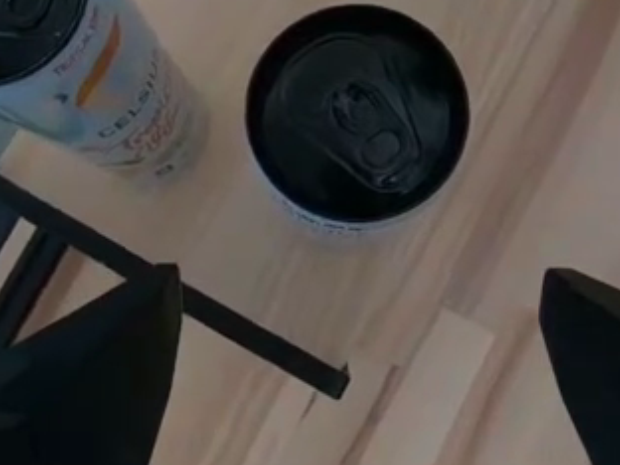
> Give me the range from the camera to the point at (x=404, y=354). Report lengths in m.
0.447 m
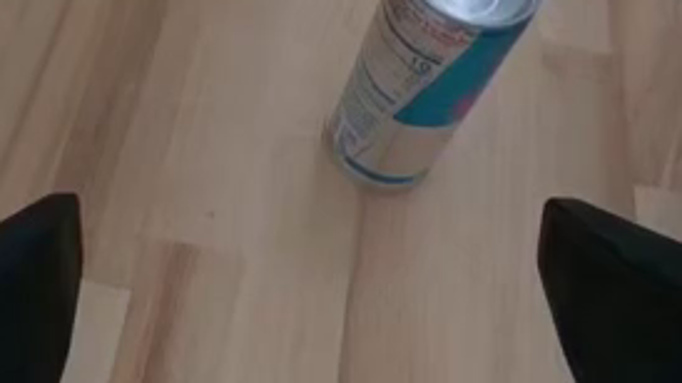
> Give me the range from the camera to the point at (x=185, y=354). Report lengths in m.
0.341 m
